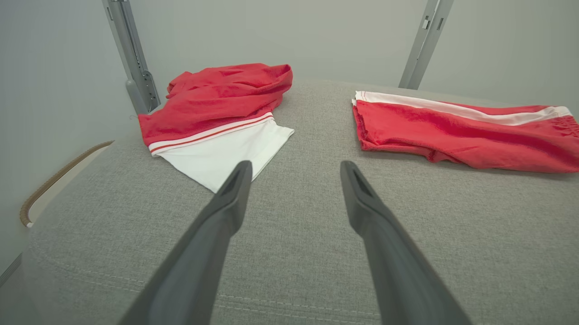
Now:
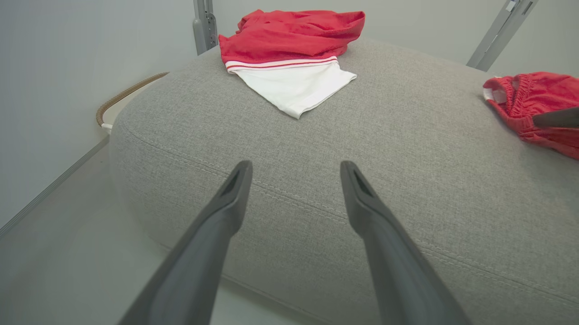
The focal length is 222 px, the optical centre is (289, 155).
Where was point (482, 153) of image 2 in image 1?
[431, 191]
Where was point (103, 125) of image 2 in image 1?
[29, 225]
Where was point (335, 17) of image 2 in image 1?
[264, 71]
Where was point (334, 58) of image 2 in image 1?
[269, 114]
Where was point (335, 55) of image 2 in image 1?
[270, 111]
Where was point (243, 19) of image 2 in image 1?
[170, 84]
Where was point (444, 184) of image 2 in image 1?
hidden
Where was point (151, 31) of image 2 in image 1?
[78, 104]
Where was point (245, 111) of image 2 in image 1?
[175, 202]
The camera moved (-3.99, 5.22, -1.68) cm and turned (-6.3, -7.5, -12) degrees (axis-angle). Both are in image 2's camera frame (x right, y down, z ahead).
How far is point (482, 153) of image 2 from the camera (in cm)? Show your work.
Same point in image 1: (431, 191)
Lens distortion: too large to triangulate
Depth ≈ 24.5 cm
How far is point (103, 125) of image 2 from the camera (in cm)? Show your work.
Same point in image 1: (29, 225)
Lens distortion: too large to triangulate
Depth ≈ 47.0 cm
